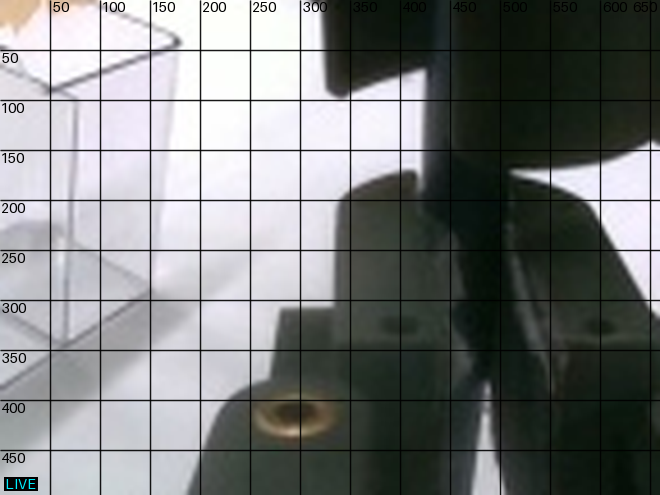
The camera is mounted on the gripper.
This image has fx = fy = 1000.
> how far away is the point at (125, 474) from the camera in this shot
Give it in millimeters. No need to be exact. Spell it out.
two hundred fifty-four millimetres
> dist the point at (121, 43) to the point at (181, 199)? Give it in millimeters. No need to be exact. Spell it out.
ninety-two millimetres
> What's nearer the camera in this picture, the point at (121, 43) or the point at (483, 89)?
the point at (483, 89)
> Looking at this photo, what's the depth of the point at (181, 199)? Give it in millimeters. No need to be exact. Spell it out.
three hundred sixty-nine millimetres
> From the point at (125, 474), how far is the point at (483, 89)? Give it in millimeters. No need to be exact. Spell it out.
two hundred one millimetres
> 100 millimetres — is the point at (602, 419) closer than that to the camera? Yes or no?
yes
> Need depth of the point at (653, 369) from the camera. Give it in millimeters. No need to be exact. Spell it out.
sixty-seven millimetres
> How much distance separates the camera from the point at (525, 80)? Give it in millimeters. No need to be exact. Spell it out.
seventy-four millimetres
